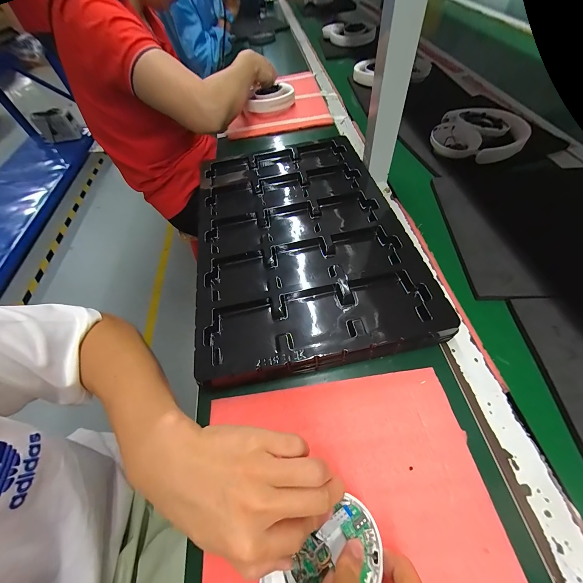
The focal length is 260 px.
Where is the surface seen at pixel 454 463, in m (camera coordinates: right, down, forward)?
(0.152, 0.160, 0.246)

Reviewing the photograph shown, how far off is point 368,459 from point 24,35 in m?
2.94

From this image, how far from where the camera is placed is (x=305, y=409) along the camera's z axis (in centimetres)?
28.4

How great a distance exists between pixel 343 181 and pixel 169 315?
0.89 meters

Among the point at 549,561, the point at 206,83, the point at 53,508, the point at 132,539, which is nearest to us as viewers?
the point at 549,561

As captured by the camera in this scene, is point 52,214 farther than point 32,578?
Yes

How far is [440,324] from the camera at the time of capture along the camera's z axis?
297mm

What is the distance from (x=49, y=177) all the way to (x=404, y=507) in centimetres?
272.4

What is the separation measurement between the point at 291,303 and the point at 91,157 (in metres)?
2.64

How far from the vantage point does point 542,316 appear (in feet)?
1.04

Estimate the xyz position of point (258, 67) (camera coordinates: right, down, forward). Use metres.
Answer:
(-0.080, -0.544, 0.640)

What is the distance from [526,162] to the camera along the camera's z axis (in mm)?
487

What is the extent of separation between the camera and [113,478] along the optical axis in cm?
37.0

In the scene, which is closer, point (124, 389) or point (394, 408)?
point (124, 389)

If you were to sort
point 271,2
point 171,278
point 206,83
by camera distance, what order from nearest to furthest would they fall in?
point 206,83, point 171,278, point 271,2

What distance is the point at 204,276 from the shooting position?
1.211 feet

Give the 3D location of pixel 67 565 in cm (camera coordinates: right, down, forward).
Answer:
(-21.1, 25.7, 24.8)

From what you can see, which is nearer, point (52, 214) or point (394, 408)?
point (394, 408)

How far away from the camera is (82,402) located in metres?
0.30

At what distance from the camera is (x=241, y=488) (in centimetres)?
18.0

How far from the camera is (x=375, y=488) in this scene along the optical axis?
0.800ft

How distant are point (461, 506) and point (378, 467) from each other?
0.07 meters

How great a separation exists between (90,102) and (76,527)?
0.79 meters
